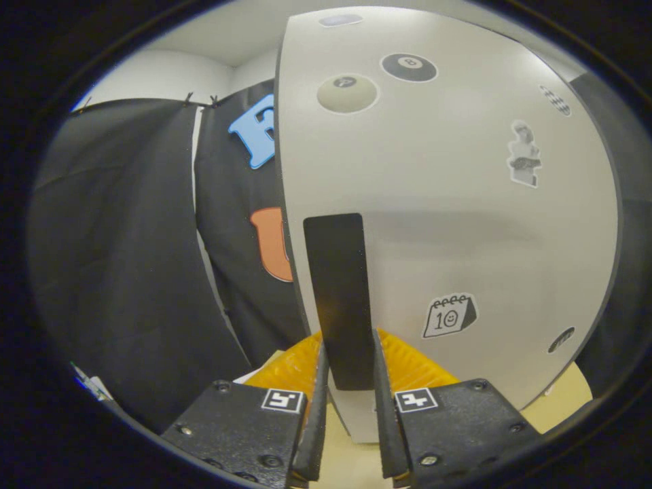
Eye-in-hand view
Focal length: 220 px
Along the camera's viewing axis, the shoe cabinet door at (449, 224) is 13.7 cm out.
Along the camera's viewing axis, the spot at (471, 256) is 13.7 cm out.
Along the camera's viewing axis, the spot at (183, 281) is 77.9 cm out.
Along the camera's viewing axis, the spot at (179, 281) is 76.6 cm out.
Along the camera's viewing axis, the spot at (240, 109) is 75.1 cm out.
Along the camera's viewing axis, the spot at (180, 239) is 79.1 cm out.
